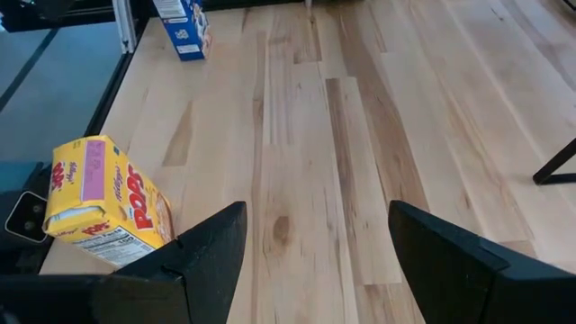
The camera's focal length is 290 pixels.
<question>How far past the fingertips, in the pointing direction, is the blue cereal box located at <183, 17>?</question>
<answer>Something like 0.360 m.</answer>
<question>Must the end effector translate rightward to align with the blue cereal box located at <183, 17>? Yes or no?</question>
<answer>No.</answer>
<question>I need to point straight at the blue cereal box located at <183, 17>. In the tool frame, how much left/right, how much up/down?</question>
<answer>The gripper should go 0.169 m left and 0.104 m up.</answer>
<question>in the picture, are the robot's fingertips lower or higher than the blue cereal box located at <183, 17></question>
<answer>The robot's fingertips are lower in the picture.</answer>
